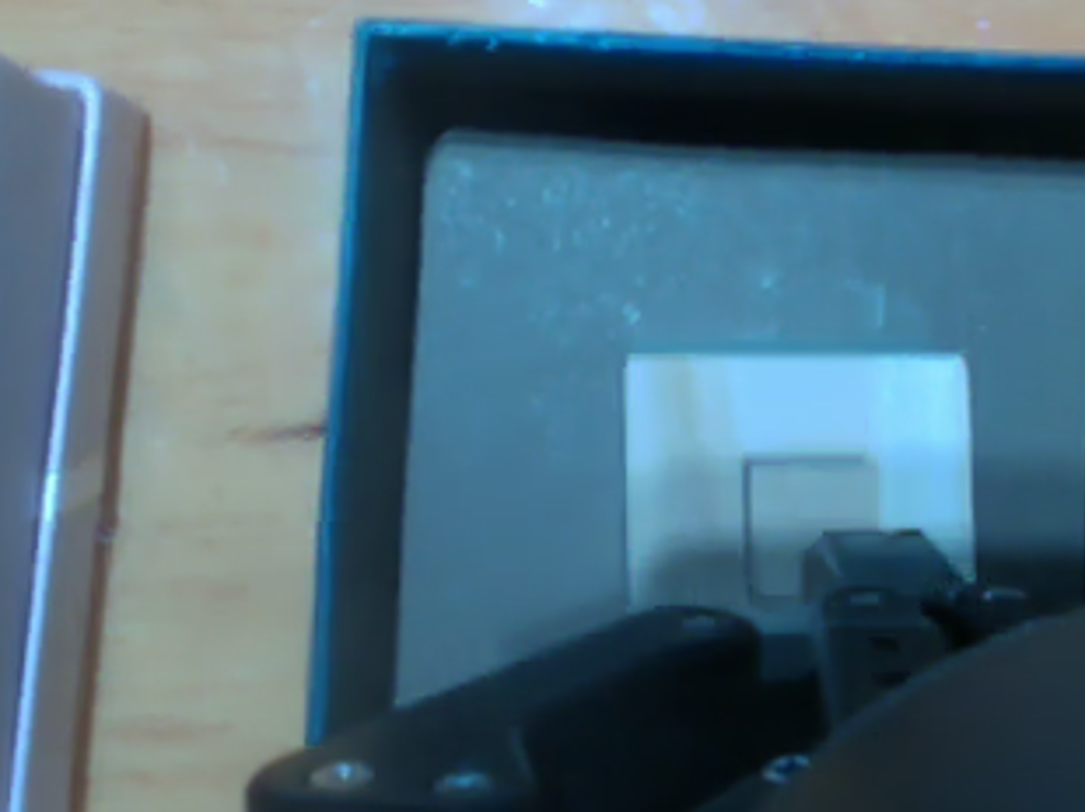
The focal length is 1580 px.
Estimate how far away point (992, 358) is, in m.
0.326
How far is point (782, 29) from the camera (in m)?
0.340
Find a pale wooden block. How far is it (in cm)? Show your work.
Pixel: (799, 446)
Edges: (628, 483), (967, 483)
Span in pixels = 967 - 628 = 339 px
Actual span: about 5.6 cm
Depth = focal length * actual span / span in pixels = 1580 * 5.6 / 339 = 26.1 cm
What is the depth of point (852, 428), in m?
0.262
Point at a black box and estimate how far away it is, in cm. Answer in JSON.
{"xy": [635, 194], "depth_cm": 33.0}
